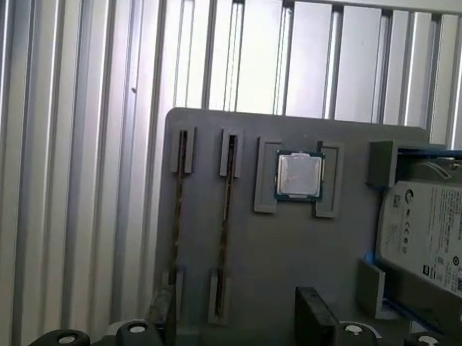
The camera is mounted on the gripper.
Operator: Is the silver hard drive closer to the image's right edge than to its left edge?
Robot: yes
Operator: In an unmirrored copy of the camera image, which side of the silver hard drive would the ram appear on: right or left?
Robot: left
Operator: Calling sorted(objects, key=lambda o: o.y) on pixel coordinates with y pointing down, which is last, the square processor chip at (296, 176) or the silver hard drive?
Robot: the silver hard drive
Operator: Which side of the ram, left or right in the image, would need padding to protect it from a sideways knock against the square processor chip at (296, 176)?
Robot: right
